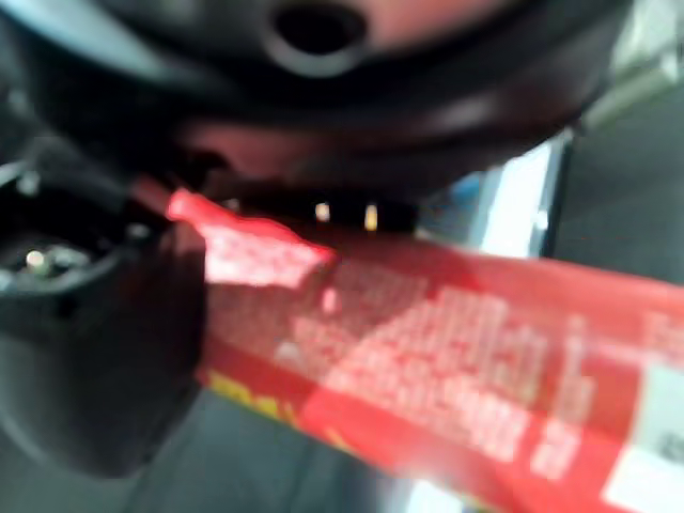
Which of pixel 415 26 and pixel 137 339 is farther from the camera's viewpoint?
pixel 137 339

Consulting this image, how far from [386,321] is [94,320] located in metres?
0.063

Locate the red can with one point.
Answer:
(428, 353)

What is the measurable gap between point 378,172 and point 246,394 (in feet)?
0.239

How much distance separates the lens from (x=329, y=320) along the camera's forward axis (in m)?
0.086

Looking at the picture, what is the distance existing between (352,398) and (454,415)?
2.4 centimetres

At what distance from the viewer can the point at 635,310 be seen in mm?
76

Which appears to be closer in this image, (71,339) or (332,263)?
(71,339)

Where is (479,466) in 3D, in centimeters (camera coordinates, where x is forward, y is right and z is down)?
(7.0, 3.0, 4.3)

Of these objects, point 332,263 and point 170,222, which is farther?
point 332,263

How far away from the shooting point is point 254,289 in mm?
93

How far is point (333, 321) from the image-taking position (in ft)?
0.280

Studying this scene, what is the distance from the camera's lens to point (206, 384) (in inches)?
3.93

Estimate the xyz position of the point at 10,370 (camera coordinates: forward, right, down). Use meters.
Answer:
(0.063, -0.065, 0.020)

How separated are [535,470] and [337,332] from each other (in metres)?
0.052

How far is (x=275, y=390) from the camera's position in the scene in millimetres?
89

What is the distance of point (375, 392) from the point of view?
77 mm

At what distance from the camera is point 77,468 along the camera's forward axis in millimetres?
82
